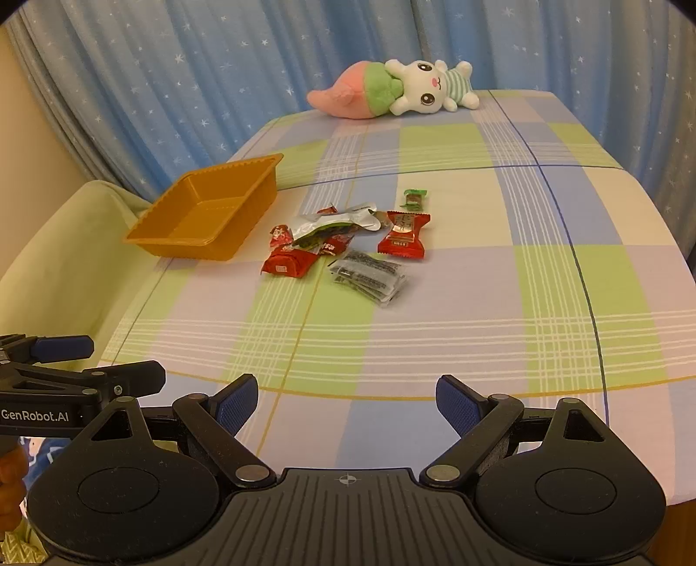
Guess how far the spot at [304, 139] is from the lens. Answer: 659mm
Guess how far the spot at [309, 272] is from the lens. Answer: 384mm
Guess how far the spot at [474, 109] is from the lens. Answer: 560mm
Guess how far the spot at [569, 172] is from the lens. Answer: 370mm
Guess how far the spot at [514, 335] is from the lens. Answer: 261mm
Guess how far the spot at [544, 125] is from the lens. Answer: 465mm
